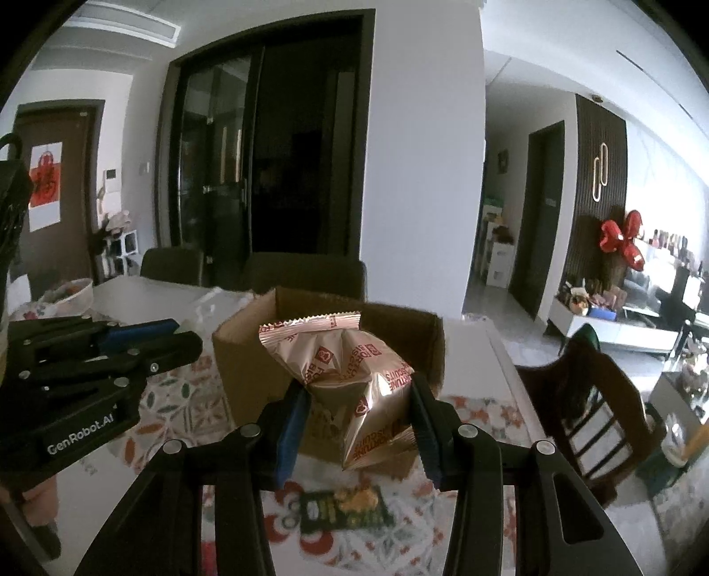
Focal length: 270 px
**Question:** Need depth of the spot at (508, 117) from the camera. Roughly is fine.
**Answer:** Somewhere near 2.5 m.

**Question:** closest to cam between the spot at (325, 144) and the spot at (474, 149)?
**Answer:** It looks like the spot at (474, 149) is nearer.

**Question:** Between the spot at (179, 192) and the spot at (507, 219), what's closest to the camera?
**Answer:** The spot at (179, 192), it seems.

**Question:** how far away is the spot at (474, 149) from the spot at (179, 192)
Roughly is fine.
**Answer:** They're about 1.9 m apart.

**Question:** What's the distance from my viewpoint to the spot at (413, 278)? Roughly is fine.
**Answer:** 1.4 m, roughly.

**Question:** Estimate the distance from the camera to the spot at (291, 161). Roughly is fine.
**Answer:** The depth is 1.4 m.

**Question:** What's the as-the-crow-flies distance from the spot at (508, 117) to the spot at (507, 219)? Roughly is fine.
**Answer:** My estimate is 1.4 m.

